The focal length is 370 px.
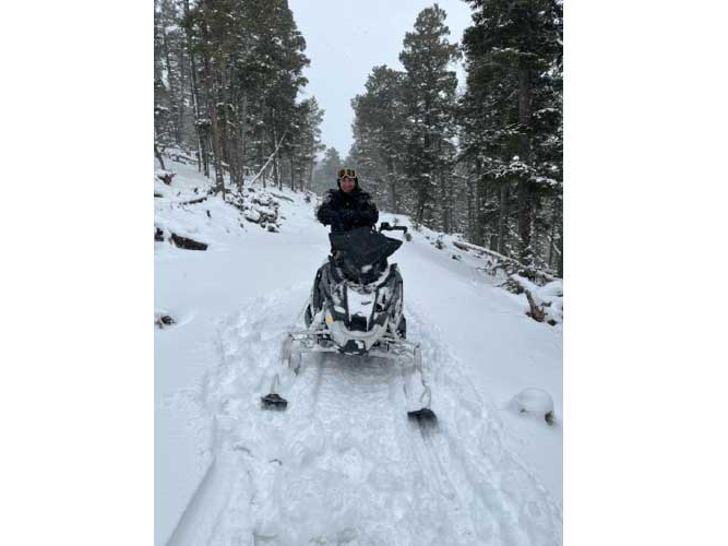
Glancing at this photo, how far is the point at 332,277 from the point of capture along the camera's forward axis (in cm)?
402

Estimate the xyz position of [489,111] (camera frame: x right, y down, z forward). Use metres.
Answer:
(4.75, -6.10, 14.02)

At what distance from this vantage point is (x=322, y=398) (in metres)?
3.22

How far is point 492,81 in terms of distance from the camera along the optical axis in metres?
9.63

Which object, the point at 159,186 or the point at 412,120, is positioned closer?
the point at 159,186

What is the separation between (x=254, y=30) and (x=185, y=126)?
1121 inches

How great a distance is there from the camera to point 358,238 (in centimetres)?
402

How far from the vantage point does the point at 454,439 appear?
2.79 metres

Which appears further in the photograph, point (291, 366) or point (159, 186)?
point (159, 186)

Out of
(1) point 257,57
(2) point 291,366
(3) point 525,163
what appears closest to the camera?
(2) point 291,366

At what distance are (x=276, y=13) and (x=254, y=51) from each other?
2.22 m

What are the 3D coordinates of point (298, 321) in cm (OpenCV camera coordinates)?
(-89, 66, 500)

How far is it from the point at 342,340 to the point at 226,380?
110 cm

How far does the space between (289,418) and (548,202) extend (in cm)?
994

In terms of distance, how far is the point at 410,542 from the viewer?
6.31 feet

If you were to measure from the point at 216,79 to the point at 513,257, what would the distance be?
2112 cm

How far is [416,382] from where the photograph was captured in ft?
11.9

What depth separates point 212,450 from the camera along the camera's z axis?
7.70ft

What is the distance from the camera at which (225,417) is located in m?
2.70

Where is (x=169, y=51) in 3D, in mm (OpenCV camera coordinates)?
(-15783, -17946, 29698)

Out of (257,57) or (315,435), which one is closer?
(315,435)

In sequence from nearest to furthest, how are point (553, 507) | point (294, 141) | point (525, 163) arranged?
point (553, 507)
point (525, 163)
point (294, 141)

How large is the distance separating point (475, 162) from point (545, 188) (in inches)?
403
